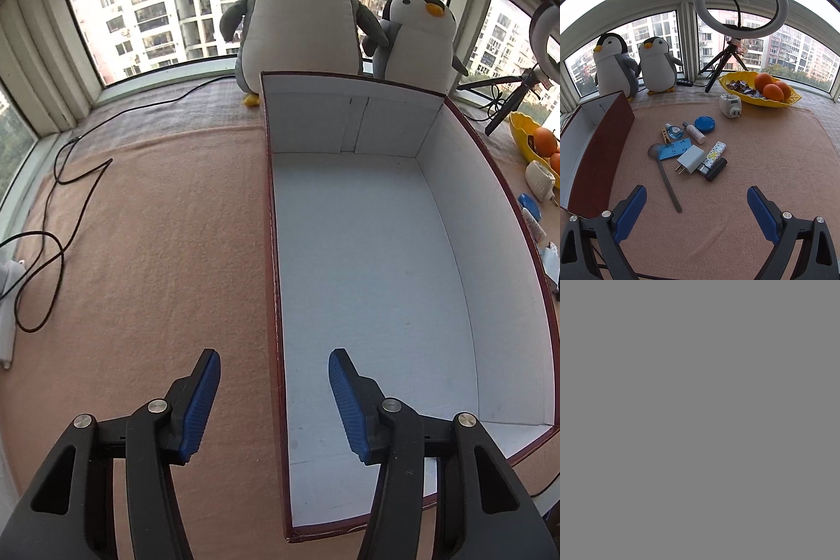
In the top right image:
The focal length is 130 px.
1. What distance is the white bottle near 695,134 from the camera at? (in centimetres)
29.2
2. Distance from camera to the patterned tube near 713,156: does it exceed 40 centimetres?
no
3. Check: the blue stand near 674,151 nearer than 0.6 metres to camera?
yes
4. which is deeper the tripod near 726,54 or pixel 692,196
tripod near 726,54
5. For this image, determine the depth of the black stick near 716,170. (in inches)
9.5
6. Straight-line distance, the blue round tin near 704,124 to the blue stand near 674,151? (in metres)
0.099
